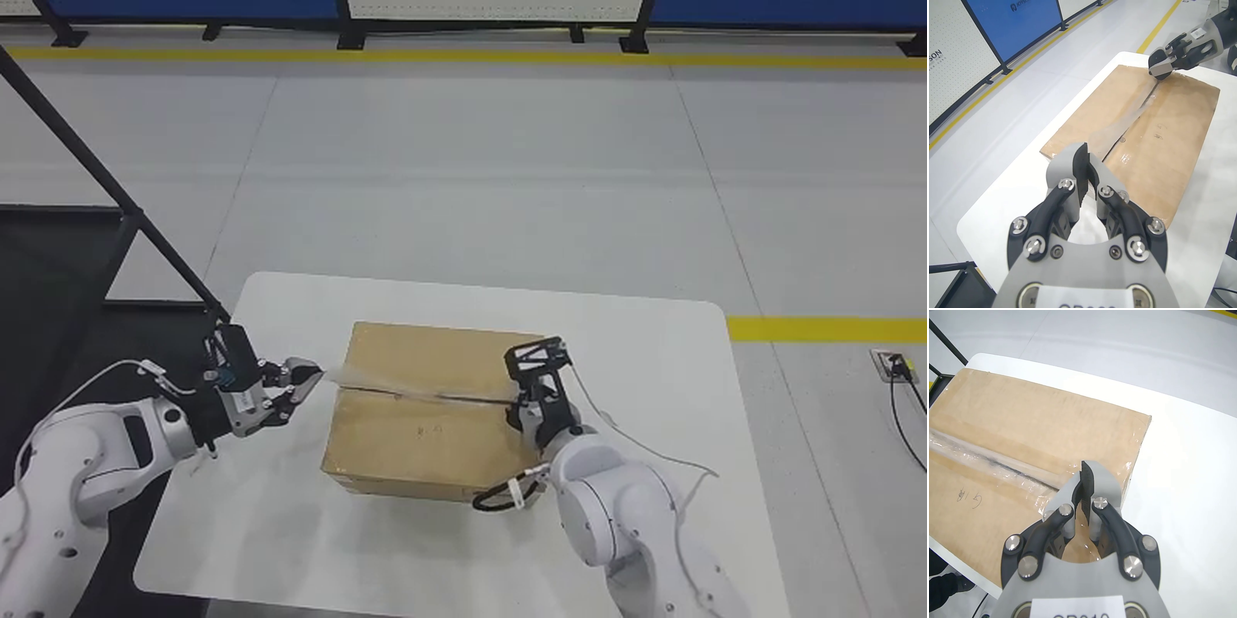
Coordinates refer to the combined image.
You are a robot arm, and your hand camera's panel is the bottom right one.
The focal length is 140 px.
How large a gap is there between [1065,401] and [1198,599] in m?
0.42

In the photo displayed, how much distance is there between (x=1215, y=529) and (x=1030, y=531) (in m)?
0.36

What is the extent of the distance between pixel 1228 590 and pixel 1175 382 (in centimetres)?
123.6

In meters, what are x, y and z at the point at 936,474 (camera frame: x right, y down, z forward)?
(-0.185, 0.013, 0.174)

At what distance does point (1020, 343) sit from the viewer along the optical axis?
1.25m

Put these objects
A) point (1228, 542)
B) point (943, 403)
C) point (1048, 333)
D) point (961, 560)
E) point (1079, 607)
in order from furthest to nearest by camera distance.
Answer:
point (1048, 333) → point (1228, 542) → point (943, 403) → point (961, 560) → point (1079, 607)

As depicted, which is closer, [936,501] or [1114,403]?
[936,501]

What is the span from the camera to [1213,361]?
992mm

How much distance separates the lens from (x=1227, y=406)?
90.3 cm

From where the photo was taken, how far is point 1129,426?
158 mm

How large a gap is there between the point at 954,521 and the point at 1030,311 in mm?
2114

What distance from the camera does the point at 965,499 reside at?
16.3 centimetres

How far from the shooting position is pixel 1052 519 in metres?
0.08

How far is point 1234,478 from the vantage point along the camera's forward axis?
0.893 feet

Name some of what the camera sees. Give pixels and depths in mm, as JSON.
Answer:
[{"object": "strip", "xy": [978, 455], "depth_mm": 170}]

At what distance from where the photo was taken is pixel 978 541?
153 mm

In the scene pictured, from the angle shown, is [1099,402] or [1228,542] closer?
[1099,402]

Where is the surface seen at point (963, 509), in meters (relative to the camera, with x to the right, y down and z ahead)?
(-0.137, 0.053, 0.161)
